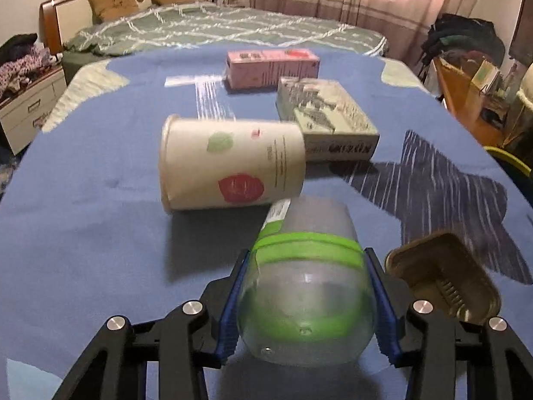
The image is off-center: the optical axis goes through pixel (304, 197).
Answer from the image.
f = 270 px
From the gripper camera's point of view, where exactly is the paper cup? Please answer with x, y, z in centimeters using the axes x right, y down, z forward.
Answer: [-4.9, -1.5, 13.8]
